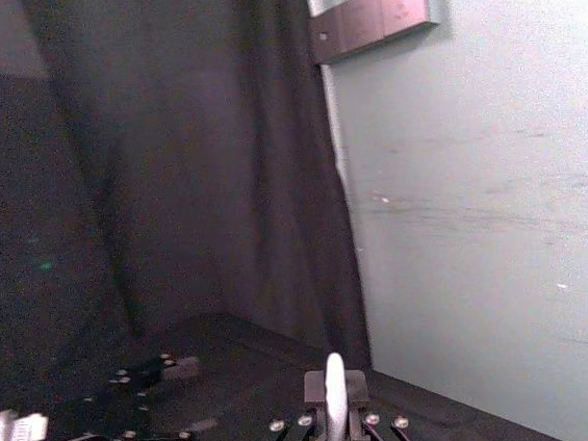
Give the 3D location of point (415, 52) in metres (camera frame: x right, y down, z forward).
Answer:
(0.214, -0.295, 0.717)

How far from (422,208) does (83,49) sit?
664 millimetres

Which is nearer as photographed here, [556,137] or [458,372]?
[556,137]

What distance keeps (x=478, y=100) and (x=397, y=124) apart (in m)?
0.160

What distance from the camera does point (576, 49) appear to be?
0.546 metres

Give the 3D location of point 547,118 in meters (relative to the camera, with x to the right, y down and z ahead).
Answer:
(0.372, -0.151, 0.589)

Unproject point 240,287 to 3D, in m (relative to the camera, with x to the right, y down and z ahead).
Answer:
(-0.115, 0.147, 0.896)

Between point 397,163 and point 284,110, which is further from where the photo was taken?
point 284,110

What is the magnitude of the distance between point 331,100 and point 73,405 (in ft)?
2.377

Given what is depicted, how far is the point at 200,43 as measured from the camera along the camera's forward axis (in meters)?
0.792

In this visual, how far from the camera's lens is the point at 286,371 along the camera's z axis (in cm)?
58.4

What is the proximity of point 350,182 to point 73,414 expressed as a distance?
0.687 meters

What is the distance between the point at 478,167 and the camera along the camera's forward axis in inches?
26.91

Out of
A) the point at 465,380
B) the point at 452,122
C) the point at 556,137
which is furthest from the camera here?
the point at 465,380

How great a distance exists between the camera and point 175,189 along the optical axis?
813 millimetres

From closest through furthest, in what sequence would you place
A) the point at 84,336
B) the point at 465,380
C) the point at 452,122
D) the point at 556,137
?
the point at 556,137
the point at 452,122
the point at 84,336
the point at 465,380

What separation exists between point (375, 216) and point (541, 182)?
0.336 m

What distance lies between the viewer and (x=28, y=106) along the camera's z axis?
0.669 meters

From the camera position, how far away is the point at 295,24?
32.86 inches

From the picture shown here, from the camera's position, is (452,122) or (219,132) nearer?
(452,122)

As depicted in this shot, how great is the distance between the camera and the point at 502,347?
0.723 m

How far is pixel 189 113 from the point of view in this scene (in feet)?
2.637

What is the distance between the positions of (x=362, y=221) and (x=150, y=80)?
509mm
